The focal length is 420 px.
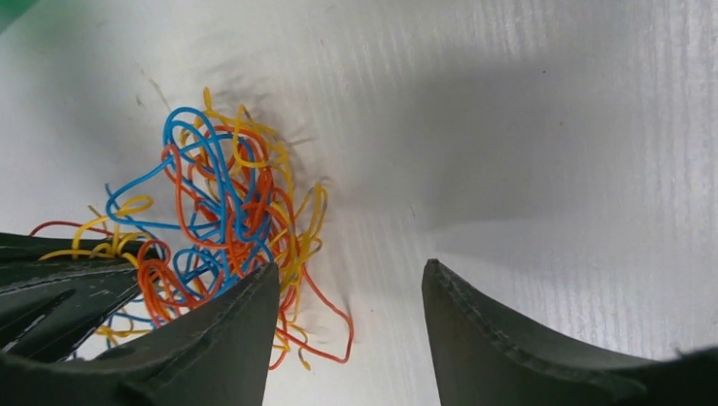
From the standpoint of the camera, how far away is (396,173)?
6.35 inches

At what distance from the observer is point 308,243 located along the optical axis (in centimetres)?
19.1

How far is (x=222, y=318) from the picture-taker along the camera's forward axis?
8.9 cm

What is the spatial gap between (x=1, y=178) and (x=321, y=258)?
26.1 centimetres

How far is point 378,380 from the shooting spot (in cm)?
21.4

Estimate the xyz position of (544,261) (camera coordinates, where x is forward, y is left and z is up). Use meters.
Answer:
(0.151, -0.067, -0.021)

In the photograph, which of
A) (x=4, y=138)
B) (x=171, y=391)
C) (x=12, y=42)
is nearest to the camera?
(x=171, y=391)

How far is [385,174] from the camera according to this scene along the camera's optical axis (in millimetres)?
164

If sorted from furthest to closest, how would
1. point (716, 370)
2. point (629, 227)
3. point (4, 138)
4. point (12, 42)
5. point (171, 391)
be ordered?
point (4, 138)
point (12, 42)
point (629, 227)
point (171, 391)
point (716, 370)

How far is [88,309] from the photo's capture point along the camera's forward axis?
176mm

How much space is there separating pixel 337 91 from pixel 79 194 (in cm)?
20.0

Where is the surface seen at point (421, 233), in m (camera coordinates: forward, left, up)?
(0.168, -0.024, -0.012)

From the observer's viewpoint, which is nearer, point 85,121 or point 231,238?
point 231,238

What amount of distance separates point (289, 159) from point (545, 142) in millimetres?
101

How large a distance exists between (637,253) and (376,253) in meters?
0.095

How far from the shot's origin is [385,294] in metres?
0.189

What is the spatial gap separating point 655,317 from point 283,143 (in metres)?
0.153

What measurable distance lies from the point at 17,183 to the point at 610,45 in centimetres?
35.3

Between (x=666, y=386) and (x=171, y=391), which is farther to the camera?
(x=171, y=391)

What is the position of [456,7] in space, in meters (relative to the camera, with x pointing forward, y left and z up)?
(0.130, -0.030, 0.060)

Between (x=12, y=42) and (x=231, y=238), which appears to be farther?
(x=12, y=42)

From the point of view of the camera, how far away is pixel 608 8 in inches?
4.51

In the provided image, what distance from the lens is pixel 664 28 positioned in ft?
0.366
